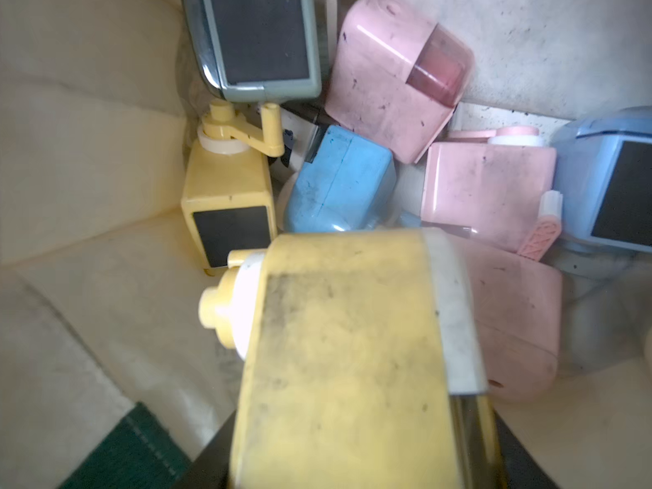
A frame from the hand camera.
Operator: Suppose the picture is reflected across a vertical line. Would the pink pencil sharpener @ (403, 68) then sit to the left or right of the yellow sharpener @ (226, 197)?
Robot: Left.
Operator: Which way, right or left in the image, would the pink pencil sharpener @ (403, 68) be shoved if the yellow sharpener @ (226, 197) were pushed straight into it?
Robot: Right.
